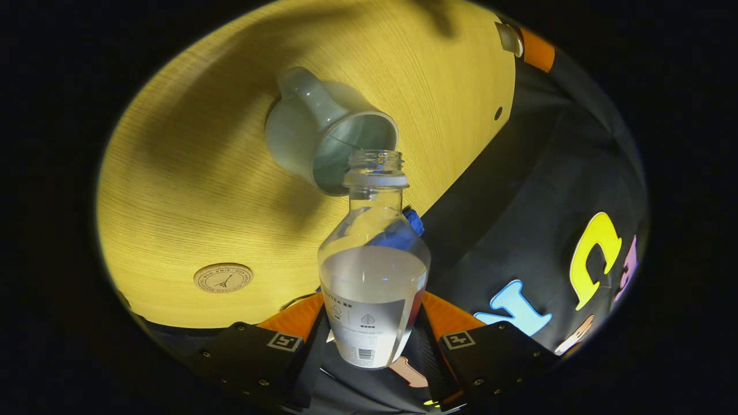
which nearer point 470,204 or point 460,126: Point 460,126.
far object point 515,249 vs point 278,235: Point 515,249.
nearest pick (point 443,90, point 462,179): Point 443,90.
